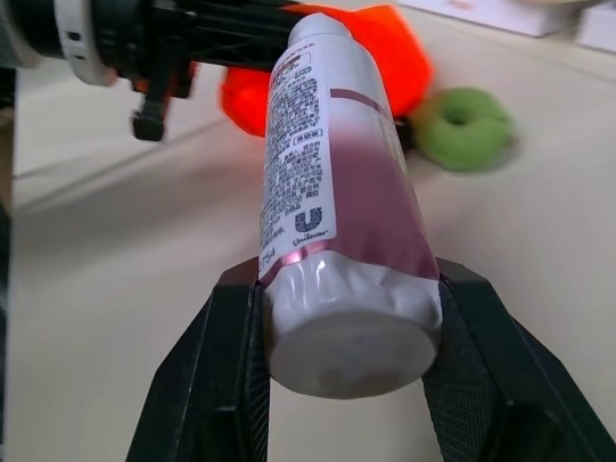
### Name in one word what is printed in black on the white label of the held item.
Text

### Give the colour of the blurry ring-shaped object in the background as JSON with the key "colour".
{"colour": "green"}

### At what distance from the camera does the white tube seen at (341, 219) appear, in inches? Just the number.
3.1

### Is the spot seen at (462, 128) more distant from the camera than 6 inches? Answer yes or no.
Yes

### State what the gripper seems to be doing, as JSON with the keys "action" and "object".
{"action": "holding", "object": "tube or bottle"}

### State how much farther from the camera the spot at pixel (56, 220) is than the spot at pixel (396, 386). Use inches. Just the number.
6.6

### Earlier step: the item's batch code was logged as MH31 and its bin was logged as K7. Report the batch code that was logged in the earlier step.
Batch code MH31

